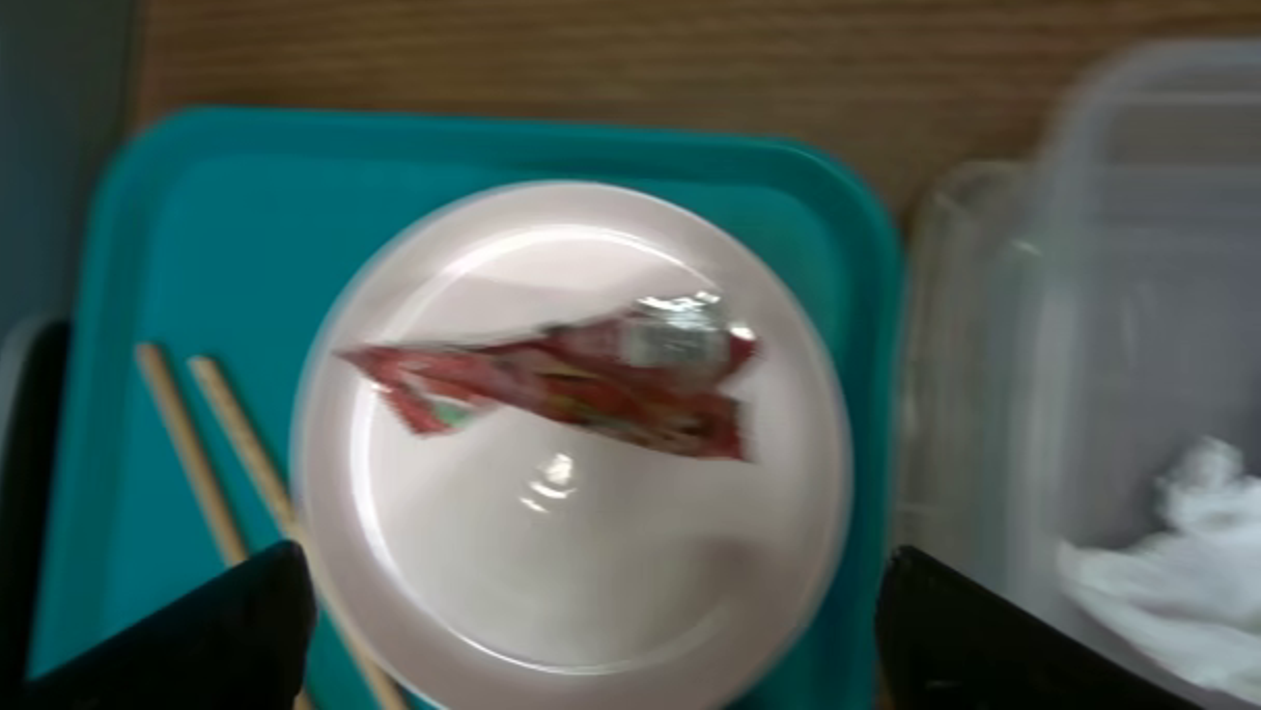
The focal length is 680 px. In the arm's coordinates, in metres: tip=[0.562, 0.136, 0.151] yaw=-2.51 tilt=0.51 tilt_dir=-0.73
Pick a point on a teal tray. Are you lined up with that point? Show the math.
Teal tray: at (254, 200)
Going straight down, the gripper lands at: (639, 461)
Gap right in the picture ≈ -0.156 m
Gap up in the picture ≈ 0.099 m
Picture right, in the arm's axes = (cos(yaw), sin(yaw)) = (cos(-2.51), sin(-2.51)) = (-0.807, -0.590)
Picture up, in the arm's axes = (-sin(yaw), cos(yaw)) = (0.590, -0.807)
Move = gap right · picture right + gap up · picture up = -0.156 · (-0.807, -0.590) + 0.099 · (0.590, -0.807) = (0.184, 0.012) m
Goal = tip + move = (0.562, 0.136) + (0.184, 0.012) = (0.746, 0.148) m
Length of the move = √(0.184² + 0.012²) = 0.184 m
Lined up (within 0.02 m)? 0.184 ≥ 0.02, so no
